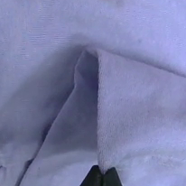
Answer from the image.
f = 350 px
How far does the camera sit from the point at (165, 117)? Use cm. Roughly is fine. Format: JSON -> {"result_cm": 17}
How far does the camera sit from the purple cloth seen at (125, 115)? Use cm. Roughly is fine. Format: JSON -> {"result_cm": 16}
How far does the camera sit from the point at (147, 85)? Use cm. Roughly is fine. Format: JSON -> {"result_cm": 17}
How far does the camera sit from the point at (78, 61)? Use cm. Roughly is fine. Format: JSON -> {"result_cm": 16}
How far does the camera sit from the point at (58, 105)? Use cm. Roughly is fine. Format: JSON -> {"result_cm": 17}
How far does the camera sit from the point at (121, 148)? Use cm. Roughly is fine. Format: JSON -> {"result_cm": 16}
